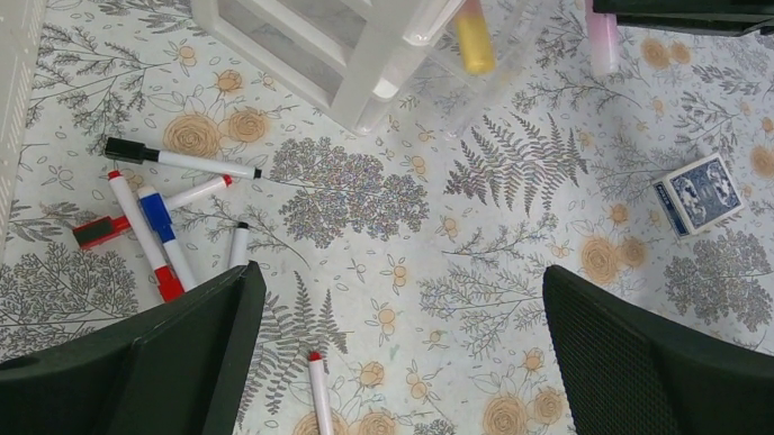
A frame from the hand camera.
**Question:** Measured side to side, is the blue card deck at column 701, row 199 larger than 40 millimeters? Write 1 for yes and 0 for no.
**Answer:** 1

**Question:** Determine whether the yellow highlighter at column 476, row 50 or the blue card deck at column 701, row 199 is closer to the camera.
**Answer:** the yellow highlighter

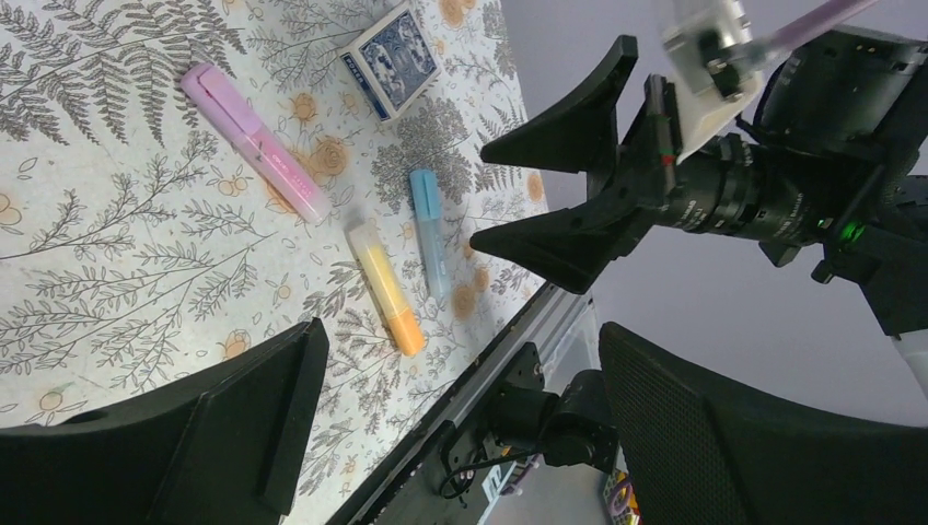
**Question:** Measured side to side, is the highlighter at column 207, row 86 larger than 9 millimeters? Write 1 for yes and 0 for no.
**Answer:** 1

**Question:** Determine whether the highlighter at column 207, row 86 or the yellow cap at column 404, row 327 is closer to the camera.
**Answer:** the highlighter

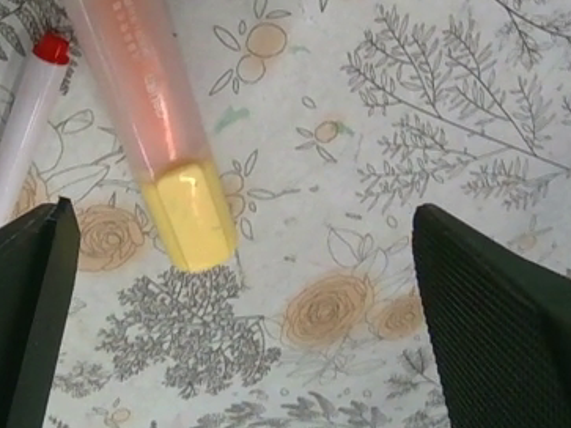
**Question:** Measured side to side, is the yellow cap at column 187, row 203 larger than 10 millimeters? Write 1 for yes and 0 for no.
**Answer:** 1

